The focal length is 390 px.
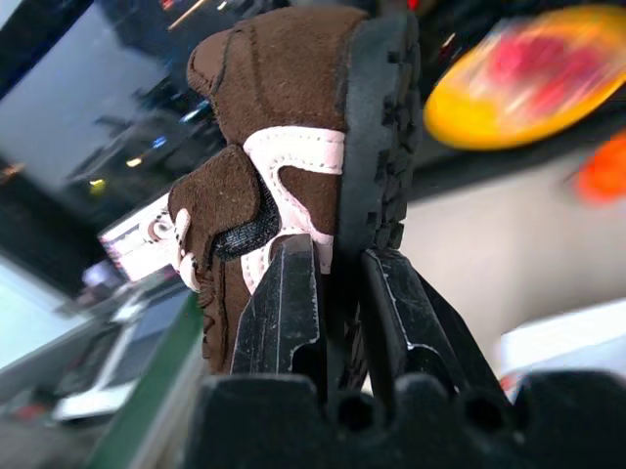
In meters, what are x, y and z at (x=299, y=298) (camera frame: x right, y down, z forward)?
(-0.002, 0.012, 0.071)

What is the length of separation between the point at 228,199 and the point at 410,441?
8.5 centimetres

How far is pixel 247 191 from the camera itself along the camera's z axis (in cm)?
11.1

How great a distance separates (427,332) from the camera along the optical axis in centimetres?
6.5

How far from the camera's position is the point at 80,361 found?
2.985ft

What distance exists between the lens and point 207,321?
0.137 m

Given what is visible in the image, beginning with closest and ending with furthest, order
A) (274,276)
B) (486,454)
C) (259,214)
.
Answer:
(486,454) < (274,276) < (259,214)

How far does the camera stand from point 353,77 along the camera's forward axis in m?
0.093

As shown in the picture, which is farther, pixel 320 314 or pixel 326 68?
pixel 326 68

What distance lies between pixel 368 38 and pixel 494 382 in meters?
0.080

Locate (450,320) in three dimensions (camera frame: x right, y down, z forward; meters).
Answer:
(0.025, 0.015, 0.068)

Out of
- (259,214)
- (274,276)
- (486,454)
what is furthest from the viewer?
(259,214)

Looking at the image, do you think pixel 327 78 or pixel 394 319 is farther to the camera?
pixel 327 78

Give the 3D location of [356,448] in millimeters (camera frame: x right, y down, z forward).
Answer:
(6, 28, 50)

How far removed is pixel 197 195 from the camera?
0.416 feet

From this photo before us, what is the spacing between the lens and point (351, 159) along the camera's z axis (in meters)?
0.094

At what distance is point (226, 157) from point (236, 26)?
0.038 m

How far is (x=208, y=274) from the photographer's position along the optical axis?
0.436 ft

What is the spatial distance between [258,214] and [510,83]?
352 mm

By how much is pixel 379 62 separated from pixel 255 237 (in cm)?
5.9

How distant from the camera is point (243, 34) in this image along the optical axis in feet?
0.349

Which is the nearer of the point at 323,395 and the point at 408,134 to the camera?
the point at 323,395
